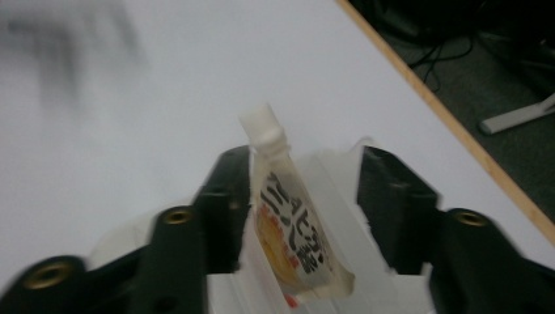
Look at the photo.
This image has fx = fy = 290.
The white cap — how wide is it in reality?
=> 0.015 m.
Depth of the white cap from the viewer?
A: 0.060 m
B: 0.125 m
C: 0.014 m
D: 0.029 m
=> B
